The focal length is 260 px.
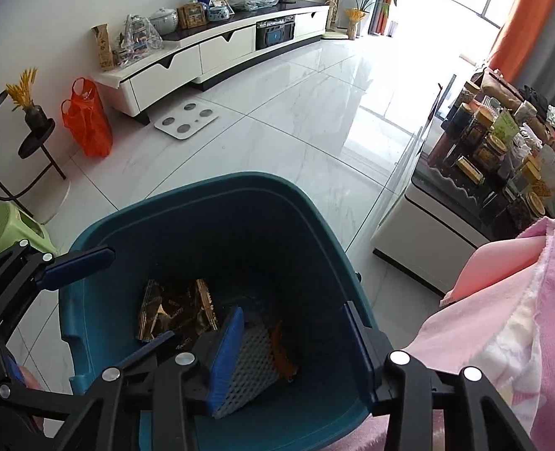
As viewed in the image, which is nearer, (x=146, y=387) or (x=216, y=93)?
(x=146, y=387)

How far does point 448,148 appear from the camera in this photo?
670 millimetres

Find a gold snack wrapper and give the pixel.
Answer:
(176, 309)

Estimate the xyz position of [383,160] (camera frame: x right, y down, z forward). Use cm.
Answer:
(53.0, -33.8, 119.4)

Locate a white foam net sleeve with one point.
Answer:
(253, 364)

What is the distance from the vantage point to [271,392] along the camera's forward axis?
247mm

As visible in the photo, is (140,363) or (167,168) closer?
(140,363)

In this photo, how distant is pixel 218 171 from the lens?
3.501 feet

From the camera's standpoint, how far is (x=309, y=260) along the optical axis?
195 mm

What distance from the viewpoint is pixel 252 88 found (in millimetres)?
1455

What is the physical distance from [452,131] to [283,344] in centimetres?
92.0

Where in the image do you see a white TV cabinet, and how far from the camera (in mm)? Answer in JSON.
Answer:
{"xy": [214, 55], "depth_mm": 1299}

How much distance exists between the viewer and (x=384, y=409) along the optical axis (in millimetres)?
57

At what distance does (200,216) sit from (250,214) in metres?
0.041

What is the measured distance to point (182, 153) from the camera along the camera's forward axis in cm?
111.9

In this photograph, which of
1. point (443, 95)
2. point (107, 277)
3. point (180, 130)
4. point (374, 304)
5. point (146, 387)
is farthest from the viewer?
point (180, 130)

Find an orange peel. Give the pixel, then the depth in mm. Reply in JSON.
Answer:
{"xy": [283, 357], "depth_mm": 269}

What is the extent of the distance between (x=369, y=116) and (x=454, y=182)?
3.255ft

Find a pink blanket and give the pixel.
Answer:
(539,334)

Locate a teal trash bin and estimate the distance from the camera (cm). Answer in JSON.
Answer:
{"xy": [206, 193], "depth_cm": 18.4}

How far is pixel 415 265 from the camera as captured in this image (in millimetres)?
759

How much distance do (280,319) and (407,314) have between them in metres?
0.682

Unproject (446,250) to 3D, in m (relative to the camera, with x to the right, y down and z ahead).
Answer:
(0.485, 0.062, 0.619)
